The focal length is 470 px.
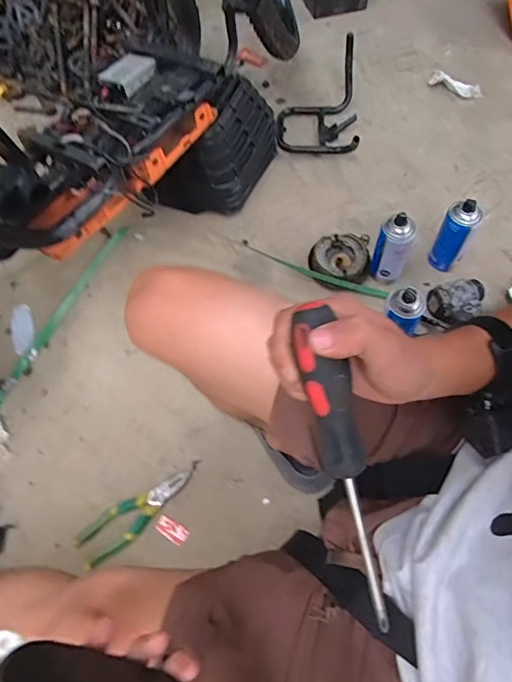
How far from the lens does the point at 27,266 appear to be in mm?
1035

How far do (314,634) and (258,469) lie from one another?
396 millimetres

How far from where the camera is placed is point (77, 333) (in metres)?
0.96

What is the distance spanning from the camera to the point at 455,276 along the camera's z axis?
968 millimetres

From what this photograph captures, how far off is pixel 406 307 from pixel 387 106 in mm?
753

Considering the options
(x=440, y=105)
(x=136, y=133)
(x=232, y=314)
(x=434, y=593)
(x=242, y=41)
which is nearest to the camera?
(x=434, y=593)

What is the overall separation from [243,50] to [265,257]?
2.544 ft

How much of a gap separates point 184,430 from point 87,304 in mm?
347

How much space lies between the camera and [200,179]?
0.97m

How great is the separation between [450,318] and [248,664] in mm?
674

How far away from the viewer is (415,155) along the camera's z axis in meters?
1.15

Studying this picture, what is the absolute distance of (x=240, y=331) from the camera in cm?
44.0

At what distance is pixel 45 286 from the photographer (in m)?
1.04

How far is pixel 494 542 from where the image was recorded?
347mm

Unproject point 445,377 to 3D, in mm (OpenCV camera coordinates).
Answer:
(132, 24, 321)

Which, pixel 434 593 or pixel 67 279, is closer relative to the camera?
pixel 434 593

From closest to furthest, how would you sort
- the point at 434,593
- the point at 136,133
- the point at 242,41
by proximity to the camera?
1. the point at 434,593
2. the point at 136,133
3. the point at 242,41

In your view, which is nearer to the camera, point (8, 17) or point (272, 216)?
point (272, 216)

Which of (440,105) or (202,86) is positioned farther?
(440,105)

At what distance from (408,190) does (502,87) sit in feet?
1.67

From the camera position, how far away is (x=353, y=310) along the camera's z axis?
0.30 meters

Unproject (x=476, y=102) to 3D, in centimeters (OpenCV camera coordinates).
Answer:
(62.3, -67.4, 122.8)

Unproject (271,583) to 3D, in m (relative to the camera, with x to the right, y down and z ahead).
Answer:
(0.016, 0.228, 0.469)
